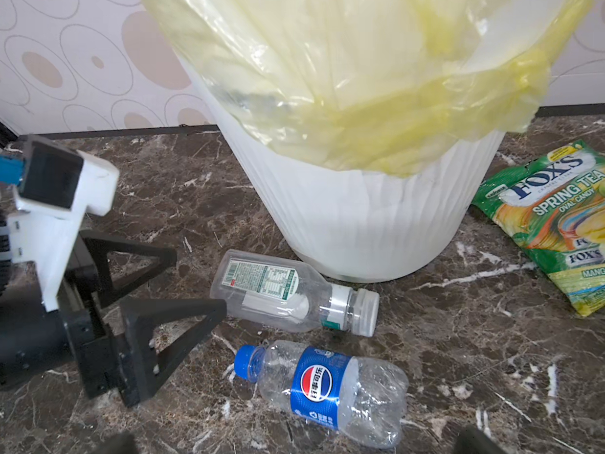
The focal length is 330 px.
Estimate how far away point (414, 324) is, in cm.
32.4
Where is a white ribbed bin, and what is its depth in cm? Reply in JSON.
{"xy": [367, 225], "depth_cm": 24.5}
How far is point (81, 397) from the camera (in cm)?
36.9
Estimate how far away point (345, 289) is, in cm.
30.7
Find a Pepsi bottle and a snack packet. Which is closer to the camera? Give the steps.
Pepsi bottle: at (347, 393), depth ≈ 25.5 cm
Snack packet: at (598, 229), depth ≈ 29.2 cm
Comparison: 25.5 < 29.2
Closer to the camera: Pepsi bottle
